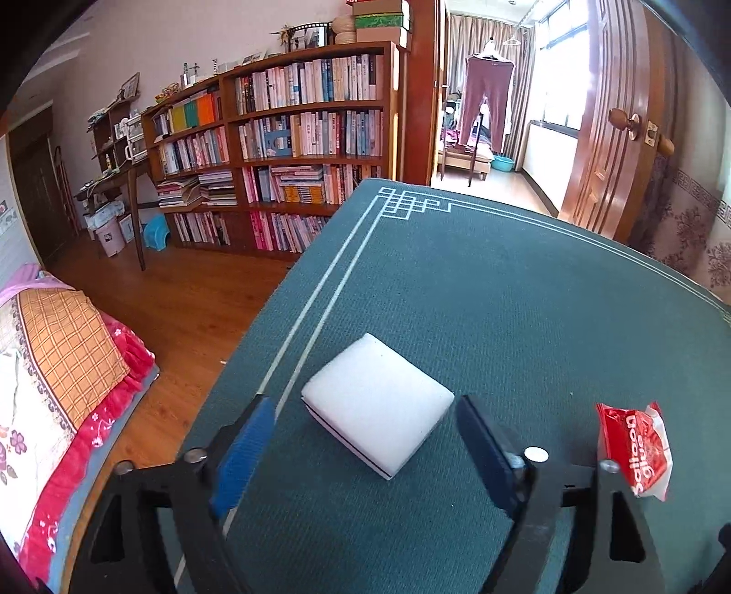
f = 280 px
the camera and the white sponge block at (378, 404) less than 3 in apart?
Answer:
No.
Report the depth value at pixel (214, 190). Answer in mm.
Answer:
About 1329 mm.
